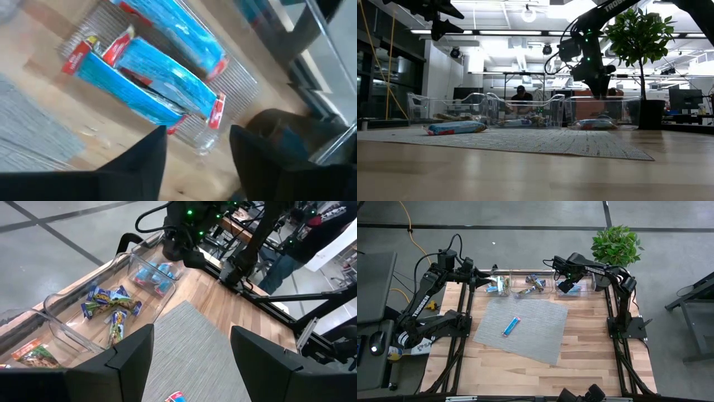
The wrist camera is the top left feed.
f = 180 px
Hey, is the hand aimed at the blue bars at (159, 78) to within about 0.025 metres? No.
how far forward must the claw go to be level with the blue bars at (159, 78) Approximately 0.072 metres.
